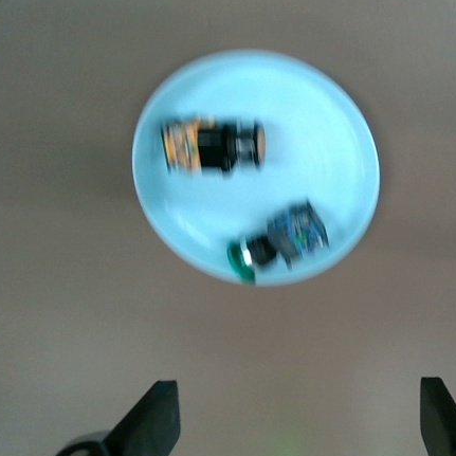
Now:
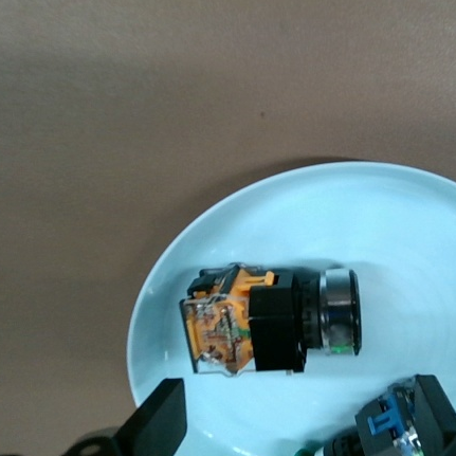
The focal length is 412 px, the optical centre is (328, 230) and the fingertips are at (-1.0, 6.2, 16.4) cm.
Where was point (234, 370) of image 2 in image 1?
[190, 172]
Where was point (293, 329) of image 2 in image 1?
[222, 150]
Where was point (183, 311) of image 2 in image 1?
[162, 134]
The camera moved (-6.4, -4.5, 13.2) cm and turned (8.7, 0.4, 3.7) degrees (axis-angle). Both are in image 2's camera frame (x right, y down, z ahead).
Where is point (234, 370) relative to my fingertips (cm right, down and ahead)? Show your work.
In image 1: (190, 172)
Lens distortion: small
Without the rotation = (190, 172) rotated by (-8.7, -0.4, -3.7) degrees = (186, 244)
Parallax in y = 244 - 370 = -126 px
Pixels from centre = 244 - 230 = 14 px
Depth = (focal length * move down - pixels from centre * move ahead) / parallax = (412 * (-4.5) - 14 * 13.2) / (-126) = (-1854 - 184.8) / (-126) = -2038.8 / (-126) = 16.2 cm
Right of the camera = (x - centre x) * depth / focal length = (234 - 328) * 16.2 / 412 = -3.7 cm
Down from the camera = (y - centre y) * depth / focal length = (370 - 230) * 16.2 / 412 = 5.5 cm
From the fingertips = (right, down, depth) - fingertips = (-3.7, 5.5, 16.2) - (-1.0, 6.2, 16.4) = (-2.7, -0.7, -0.2) cm
If I closed now, would that point be between the fingertips? maybe
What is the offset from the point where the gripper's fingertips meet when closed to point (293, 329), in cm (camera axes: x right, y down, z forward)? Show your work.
In image 1: (222, 150)
Lens distortion: small
Without the rotation = (222, 150) rotated by (-8.7, -0.4, -3.7) degrees = (218, 220)
Parallax in y = 220 - 329 = -109 px
Pixels from centre = 220 - 230 = -10 px
Depth = (focal length * move down - pixels from centre * move ahead) / parallax = (412 * (-4.5) - (-10) * 13.2) / (-109) = (-1854 - (-132)) / (-109) = -1722 / (-109) = 15.8 cm
Right of the camera = (x - centre x) * depth / focal length = (293 - 328) * 15.8 / 412 = -1.3 cm
Down from the camera = (y - centre y) * depth / focal length = (329 - 230) * 15.8 / 412 = 3.8 cm
From the fingertips = (right, down, depth) - fingertips = (-1.3, 3.8, 15.8) - (-1.0, 6.2, 16.4) = (-0.3, -2.4, -0.6) cm
If I closed now, would that point be between the fingertips? no
